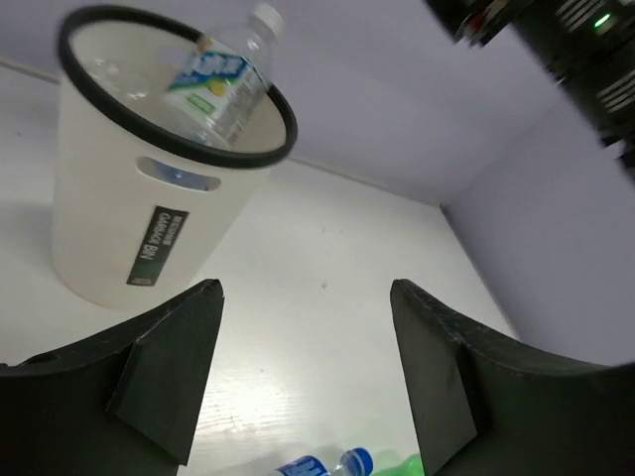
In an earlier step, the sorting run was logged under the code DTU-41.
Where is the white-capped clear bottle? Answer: In the white garbage bin
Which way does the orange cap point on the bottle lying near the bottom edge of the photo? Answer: That bottle's cap is blue, not orange, and it points to the right.
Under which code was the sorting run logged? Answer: The sorting run was logged under the code DTU-41.
How far are the bin near (110, 228) and the spot at pixel (512, 355) from each other? Answer: Roughly 33.2 cm
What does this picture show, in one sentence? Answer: A gripper's two dark fingers reach over a white surface with a white, black-rimmed garbage bin holding a clear plastic bottle, while another bottle and a green object lie near the bottom edge.
